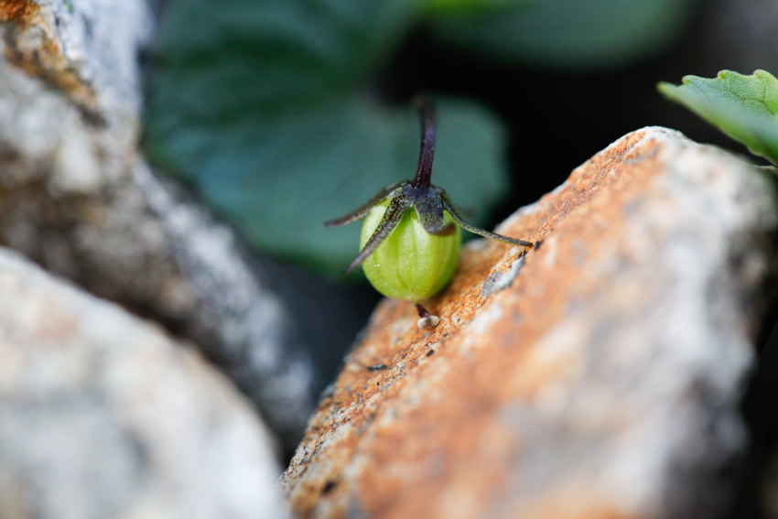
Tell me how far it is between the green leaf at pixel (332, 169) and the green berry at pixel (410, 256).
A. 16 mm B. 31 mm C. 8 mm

B

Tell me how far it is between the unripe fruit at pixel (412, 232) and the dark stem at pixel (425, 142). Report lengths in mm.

7 mm

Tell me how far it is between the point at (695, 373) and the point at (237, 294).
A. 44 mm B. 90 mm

A

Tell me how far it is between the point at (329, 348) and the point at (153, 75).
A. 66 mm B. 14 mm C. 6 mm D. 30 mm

D

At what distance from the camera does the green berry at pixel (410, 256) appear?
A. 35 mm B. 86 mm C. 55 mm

C

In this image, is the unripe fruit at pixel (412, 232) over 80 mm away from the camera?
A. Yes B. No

B

